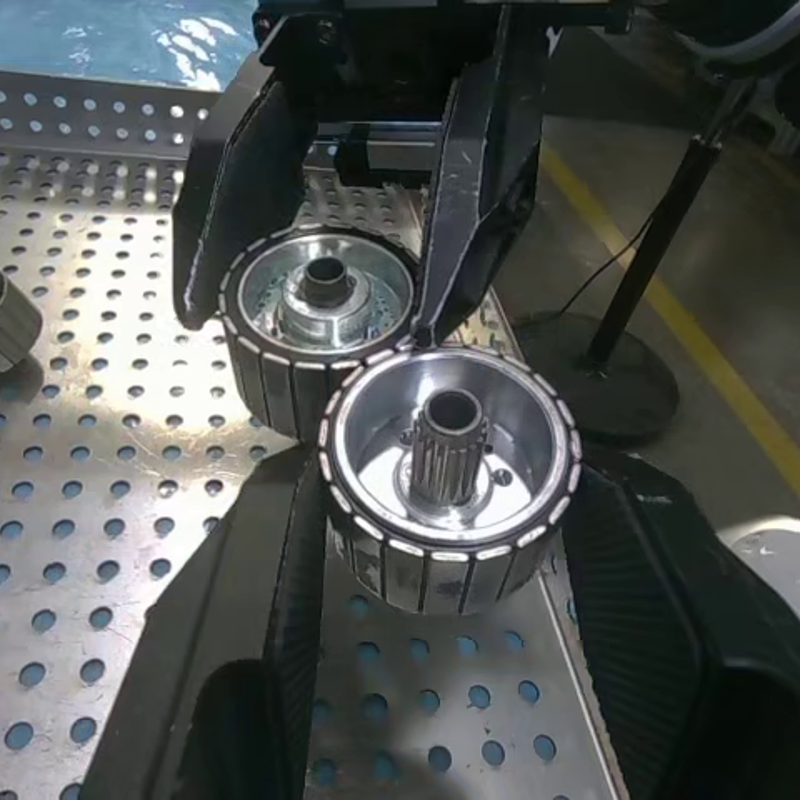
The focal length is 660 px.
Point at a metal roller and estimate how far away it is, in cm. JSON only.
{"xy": [449, 449], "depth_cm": 9.0}
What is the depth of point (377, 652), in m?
0.19
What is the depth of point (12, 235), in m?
0.29
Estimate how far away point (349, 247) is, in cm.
12.9
